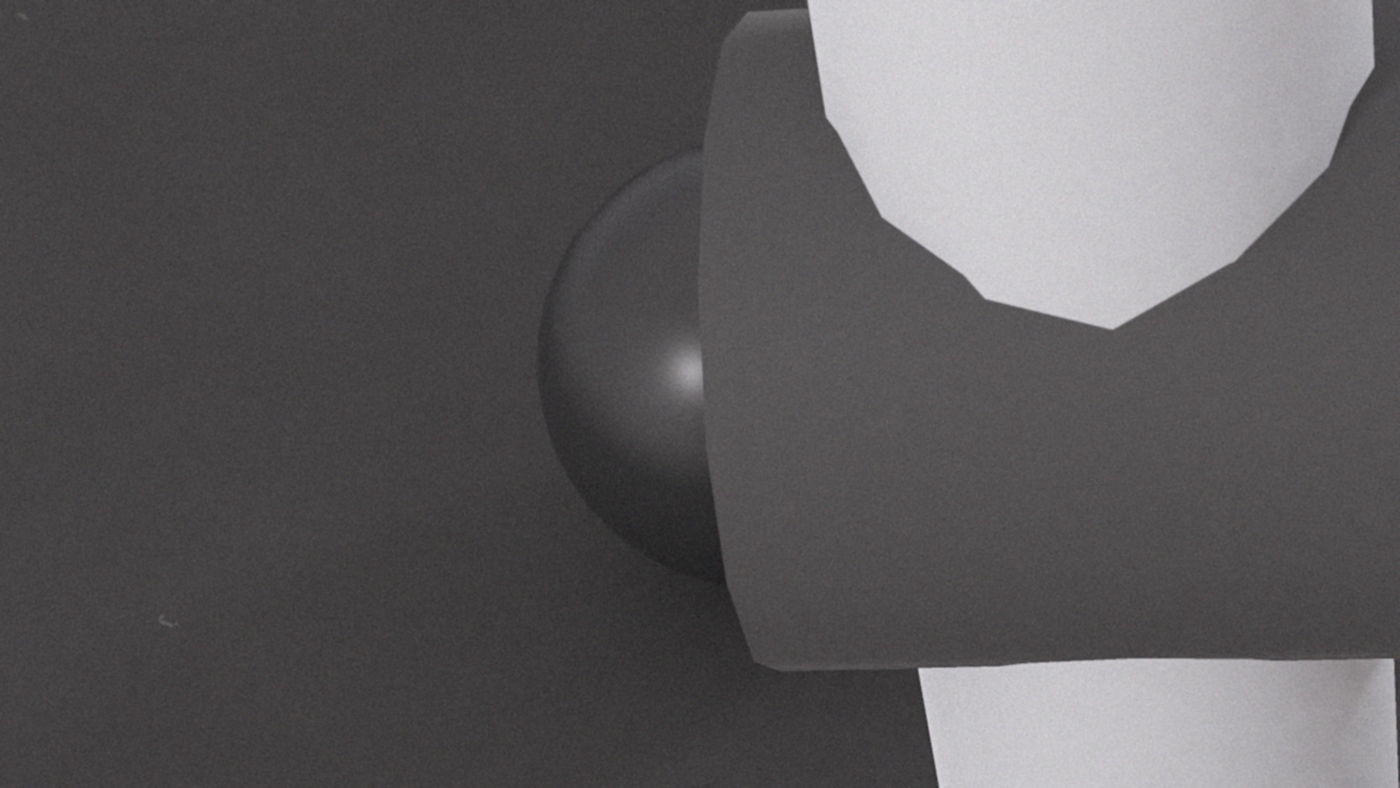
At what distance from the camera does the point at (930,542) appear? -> around 28.8 cm
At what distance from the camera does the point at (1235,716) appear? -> around 31.2 cm
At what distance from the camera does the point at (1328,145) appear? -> around 27.8 cm
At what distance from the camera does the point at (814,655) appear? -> around 30.3 cm
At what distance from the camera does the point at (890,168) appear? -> around 28.1 cm
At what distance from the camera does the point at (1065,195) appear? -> around 27.2 cm
